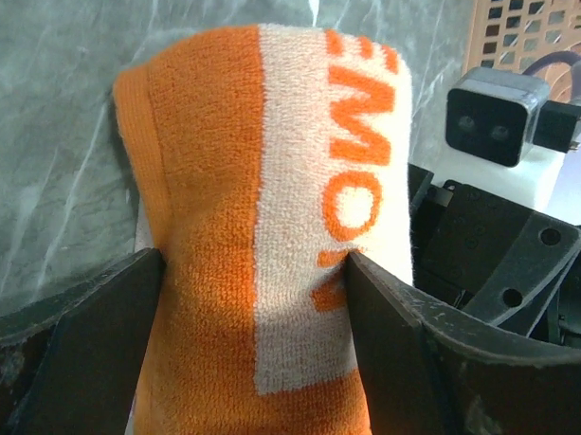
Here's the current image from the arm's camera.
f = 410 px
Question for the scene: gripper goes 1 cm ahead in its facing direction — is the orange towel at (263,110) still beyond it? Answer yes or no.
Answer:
Yes
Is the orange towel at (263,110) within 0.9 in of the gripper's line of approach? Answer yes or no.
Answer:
No
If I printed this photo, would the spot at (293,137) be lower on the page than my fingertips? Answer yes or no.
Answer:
No
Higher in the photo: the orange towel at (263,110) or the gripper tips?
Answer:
The orange towel at (263,110)
